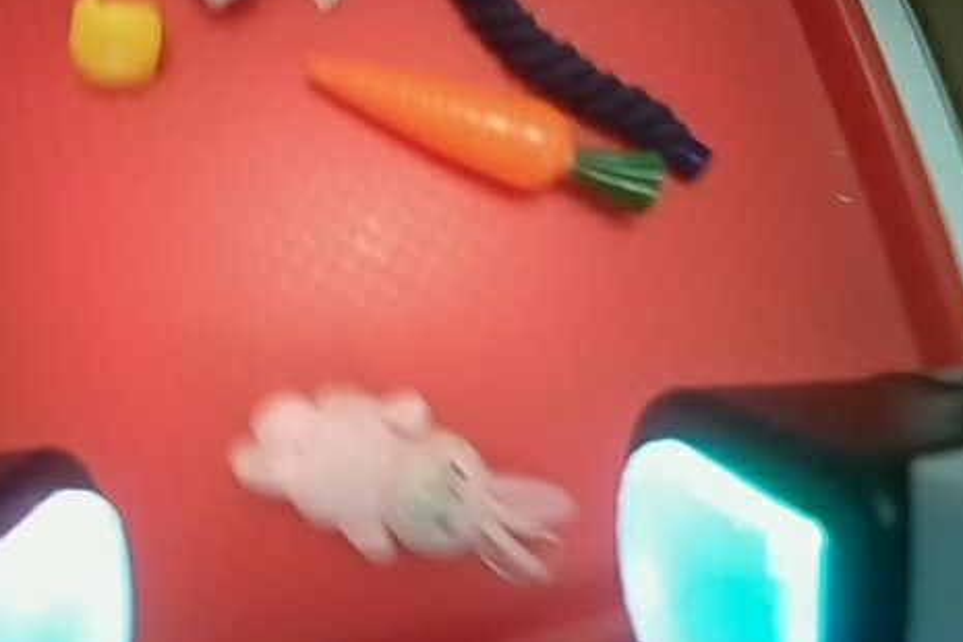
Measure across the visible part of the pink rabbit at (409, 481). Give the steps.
True size: about 4.6 cm
Opposite edges: (366, 555), (442, 427)
Apparent size = sqrt((442 - 366)^2 + (555 - 427)^2) = 149 px
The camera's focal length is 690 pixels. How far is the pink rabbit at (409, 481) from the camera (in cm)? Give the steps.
Distance from the camera = focal length * true size / apparent size = 690 * 4.6 / 149 = 21.3 cm
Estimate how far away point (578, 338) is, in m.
0.240
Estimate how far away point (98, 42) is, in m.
0.232
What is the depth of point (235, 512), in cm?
22.7
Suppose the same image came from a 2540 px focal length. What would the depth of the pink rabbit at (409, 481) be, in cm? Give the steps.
Distance from the camera = focal length * true size / apparent size = 2540 * 4.6 / 149 = 78.4 cm
